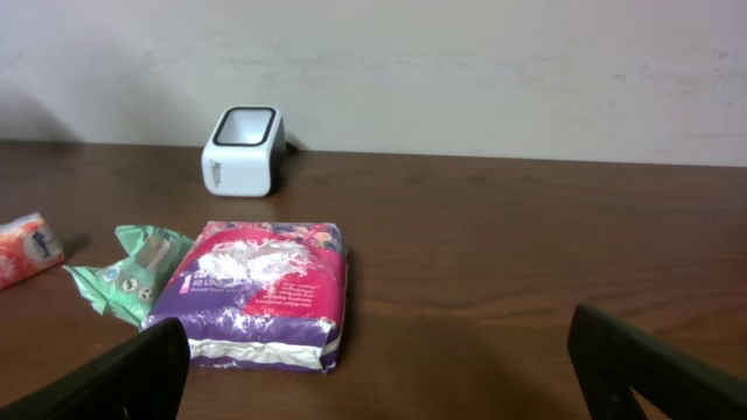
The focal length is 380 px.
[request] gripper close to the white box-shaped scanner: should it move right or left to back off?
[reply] right
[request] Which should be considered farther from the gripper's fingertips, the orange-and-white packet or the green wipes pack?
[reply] the orange-and-white packet
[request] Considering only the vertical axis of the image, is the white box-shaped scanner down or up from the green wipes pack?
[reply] up
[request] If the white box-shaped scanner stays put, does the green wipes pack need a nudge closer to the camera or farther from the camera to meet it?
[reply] farther
